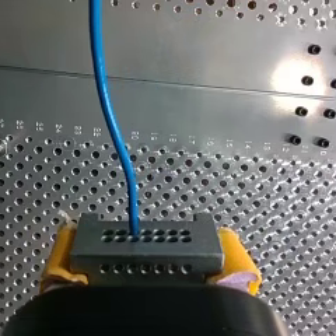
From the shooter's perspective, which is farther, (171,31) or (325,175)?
(325,175)

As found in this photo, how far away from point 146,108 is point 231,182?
123 mm

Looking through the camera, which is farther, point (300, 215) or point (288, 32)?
point (300, 215)

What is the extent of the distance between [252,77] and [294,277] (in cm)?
23.8

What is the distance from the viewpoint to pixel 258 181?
1.523ft

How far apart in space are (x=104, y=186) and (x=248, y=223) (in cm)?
16.6

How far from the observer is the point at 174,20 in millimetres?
412

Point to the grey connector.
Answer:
(147,245)

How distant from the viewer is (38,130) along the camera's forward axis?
43.1cm

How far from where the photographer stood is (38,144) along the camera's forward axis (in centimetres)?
43.6

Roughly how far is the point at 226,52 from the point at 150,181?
0.499 ft

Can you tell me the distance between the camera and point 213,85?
0.432 m

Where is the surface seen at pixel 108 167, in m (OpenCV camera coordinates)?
(-0.064, -0.001, 0.448)

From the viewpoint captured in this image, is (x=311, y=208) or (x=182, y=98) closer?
(x=182, y=98)

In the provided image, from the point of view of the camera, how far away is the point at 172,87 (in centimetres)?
42.9

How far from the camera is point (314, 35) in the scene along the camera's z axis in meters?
0.425

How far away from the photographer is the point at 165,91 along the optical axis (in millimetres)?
430

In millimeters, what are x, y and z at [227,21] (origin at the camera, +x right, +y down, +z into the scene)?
(57, -141, 416)
